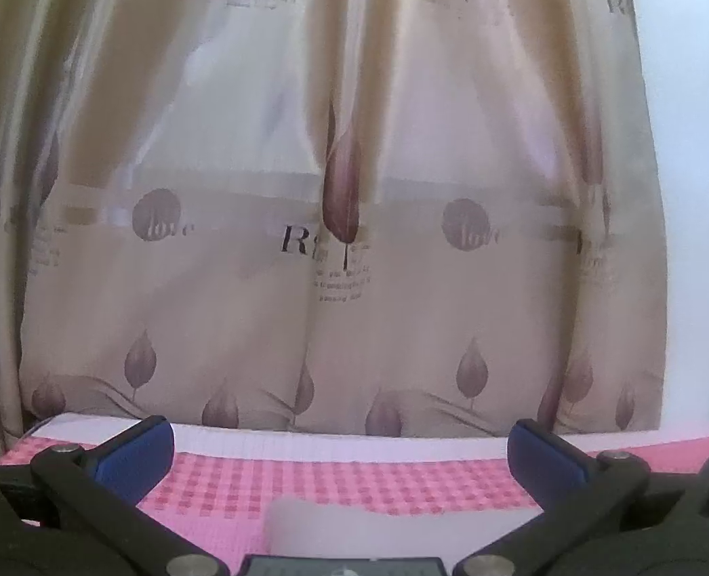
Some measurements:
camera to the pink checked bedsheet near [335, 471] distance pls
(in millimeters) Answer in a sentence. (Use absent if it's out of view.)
The depth is 617 millimeters.
